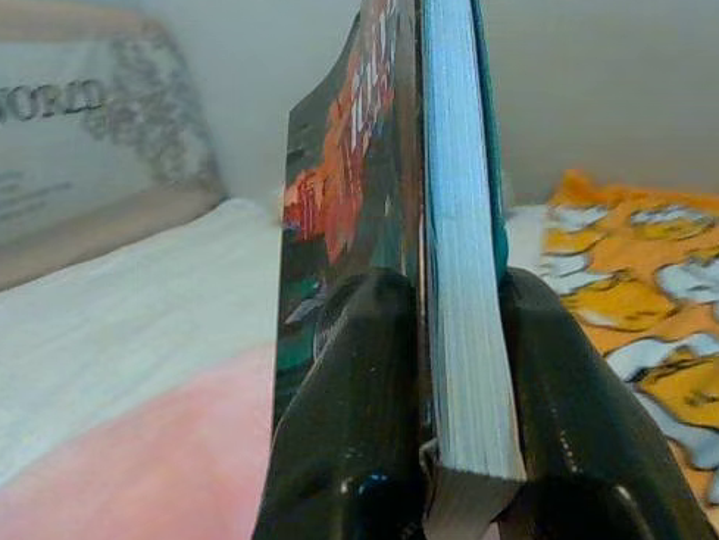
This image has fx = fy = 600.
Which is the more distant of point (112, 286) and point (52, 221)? point (52, 221)
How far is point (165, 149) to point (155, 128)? 1.9 inches
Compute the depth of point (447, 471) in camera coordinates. 2.5 inches
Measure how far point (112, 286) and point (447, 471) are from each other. 36.9 inches
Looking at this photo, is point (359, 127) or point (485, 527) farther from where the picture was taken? point (359, 127)
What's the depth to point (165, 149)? 52.2 inches
